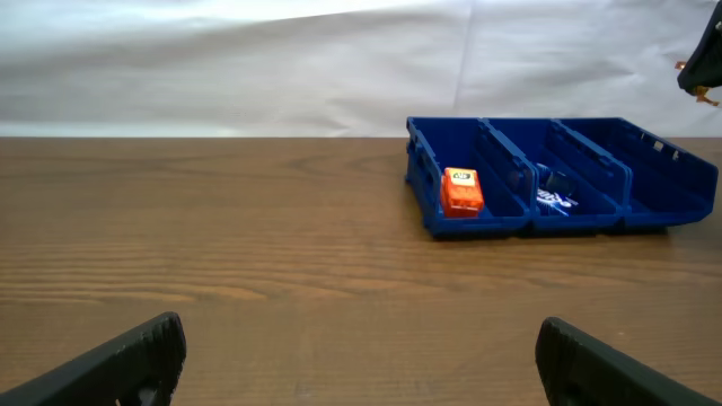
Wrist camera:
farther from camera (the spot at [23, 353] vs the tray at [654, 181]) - The tray at [654, 181].
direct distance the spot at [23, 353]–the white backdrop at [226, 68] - 414 mm.
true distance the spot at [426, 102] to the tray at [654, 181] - 312 mm.
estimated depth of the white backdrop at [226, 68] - 535 mm.
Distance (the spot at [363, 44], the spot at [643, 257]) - 431 mm.
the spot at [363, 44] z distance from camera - 526 mm.
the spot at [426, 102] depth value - 578 mm.
